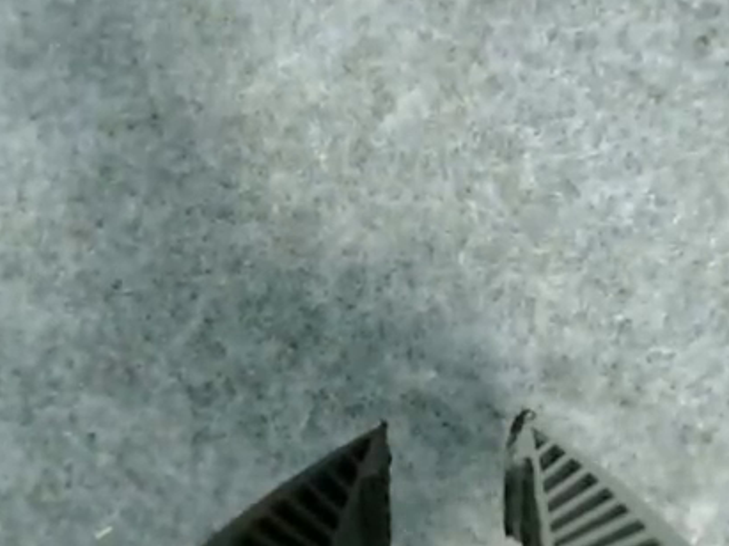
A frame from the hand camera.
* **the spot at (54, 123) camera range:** 0.16m
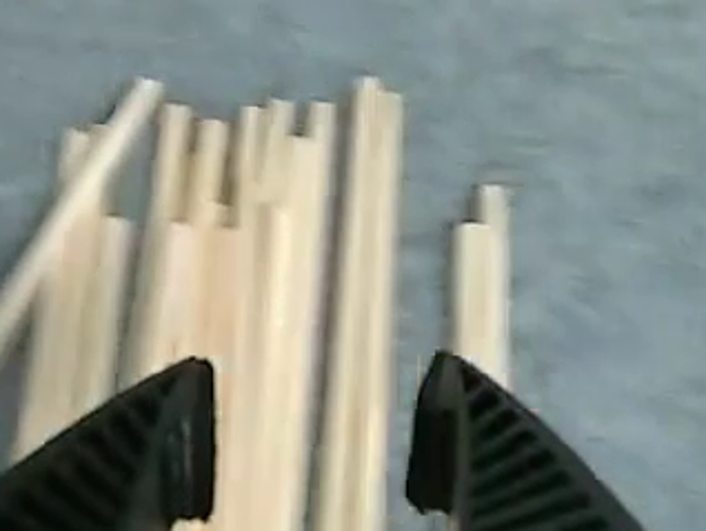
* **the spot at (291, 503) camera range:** 0.23m
